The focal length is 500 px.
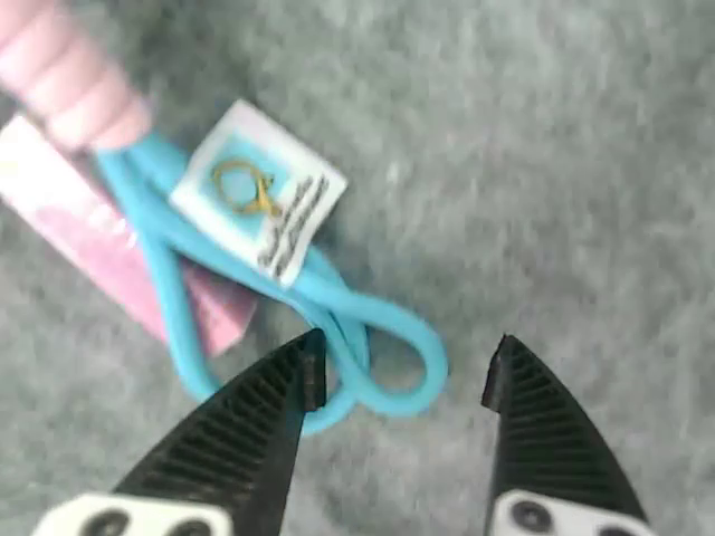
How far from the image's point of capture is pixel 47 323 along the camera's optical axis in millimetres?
128

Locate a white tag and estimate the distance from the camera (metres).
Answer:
[259, 200], 0.109 metres

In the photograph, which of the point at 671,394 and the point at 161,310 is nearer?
the point at 161,310

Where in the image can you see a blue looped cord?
(336,325)

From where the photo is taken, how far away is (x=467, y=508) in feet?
0.494

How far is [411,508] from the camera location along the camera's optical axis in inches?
5.91

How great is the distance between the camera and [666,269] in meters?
0.128

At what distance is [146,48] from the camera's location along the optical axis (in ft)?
0.354

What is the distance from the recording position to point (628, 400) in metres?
0.140

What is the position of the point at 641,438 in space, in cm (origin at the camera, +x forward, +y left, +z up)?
(14.4, -7.8, -4.8)

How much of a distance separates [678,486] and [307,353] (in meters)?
0.120

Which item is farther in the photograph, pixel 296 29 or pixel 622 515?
pixel 296 29

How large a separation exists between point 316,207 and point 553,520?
0.075 m

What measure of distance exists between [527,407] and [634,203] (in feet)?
0.188

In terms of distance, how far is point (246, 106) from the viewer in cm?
10.8

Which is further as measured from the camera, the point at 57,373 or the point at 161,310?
the point at 57,373

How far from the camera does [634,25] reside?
10.9 centimetres

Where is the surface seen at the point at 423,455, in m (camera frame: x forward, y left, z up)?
(0.144, -0.016, -0.053)

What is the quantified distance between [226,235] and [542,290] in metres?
0.079
